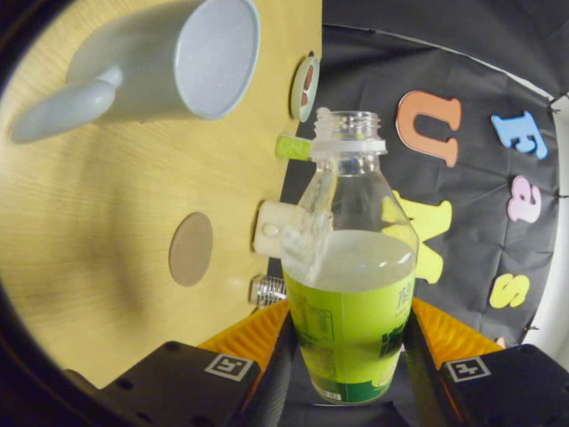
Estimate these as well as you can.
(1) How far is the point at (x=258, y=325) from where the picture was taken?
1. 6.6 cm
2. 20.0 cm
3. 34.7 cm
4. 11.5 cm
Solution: 4
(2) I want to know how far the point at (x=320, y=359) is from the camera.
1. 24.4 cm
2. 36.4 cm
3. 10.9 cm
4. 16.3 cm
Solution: 3
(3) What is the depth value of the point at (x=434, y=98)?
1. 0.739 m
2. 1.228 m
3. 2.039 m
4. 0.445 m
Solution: 1
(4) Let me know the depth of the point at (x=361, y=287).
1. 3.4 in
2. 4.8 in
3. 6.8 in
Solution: 1
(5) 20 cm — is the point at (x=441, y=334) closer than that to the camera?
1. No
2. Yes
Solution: 2
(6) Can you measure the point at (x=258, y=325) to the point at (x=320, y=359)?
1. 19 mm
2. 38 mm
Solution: 2
